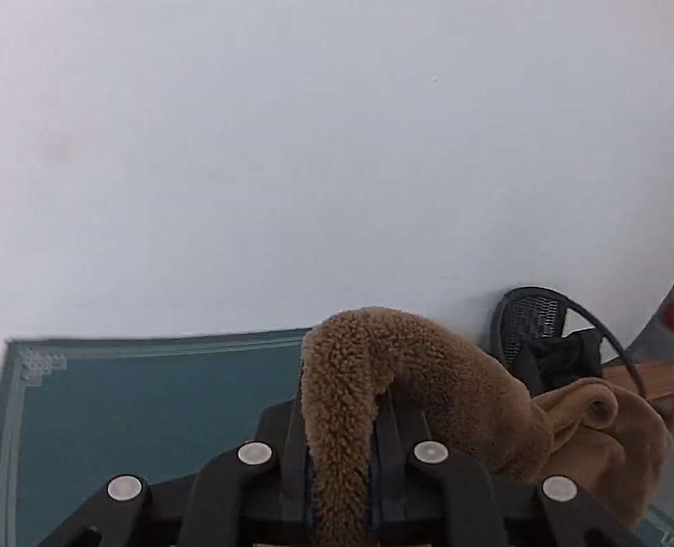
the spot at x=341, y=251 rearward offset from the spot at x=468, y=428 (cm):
61.3
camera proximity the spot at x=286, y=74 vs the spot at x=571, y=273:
spot at x=286, y=74
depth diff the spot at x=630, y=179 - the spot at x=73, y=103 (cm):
65.8
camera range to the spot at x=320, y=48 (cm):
55.4
